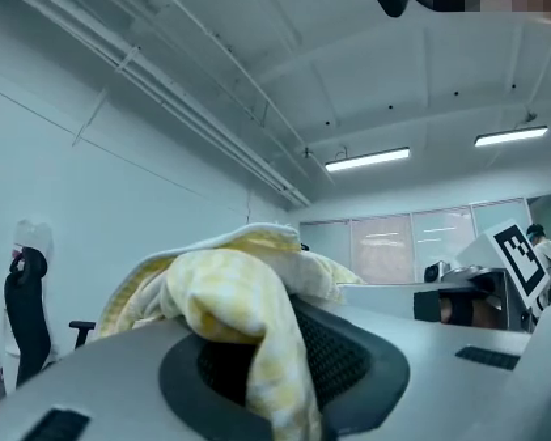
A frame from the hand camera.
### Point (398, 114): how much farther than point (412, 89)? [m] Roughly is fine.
Roughly 0.4 meters farther from the camera.

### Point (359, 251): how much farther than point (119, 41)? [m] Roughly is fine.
Roughly 2.4 meters farther from the camera.

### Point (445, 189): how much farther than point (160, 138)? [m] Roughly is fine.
Roughly 0.9 meters farther from the camera.

